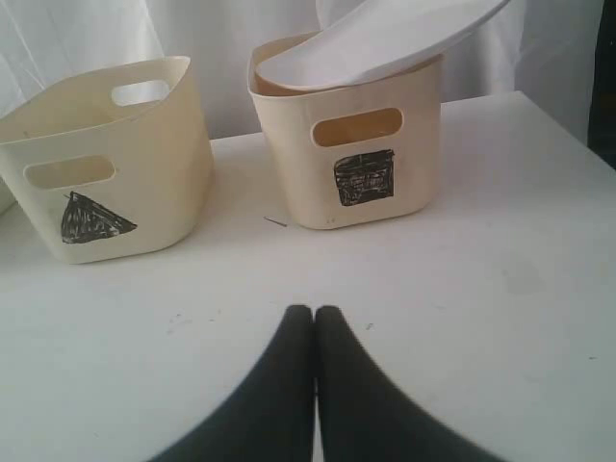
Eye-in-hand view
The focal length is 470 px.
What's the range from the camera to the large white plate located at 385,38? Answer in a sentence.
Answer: It's 0.444 metres away.
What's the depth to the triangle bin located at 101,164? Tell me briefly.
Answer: About 0.443 metres from the camera.
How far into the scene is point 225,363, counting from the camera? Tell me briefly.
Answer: Estimated at 0.356 metres.
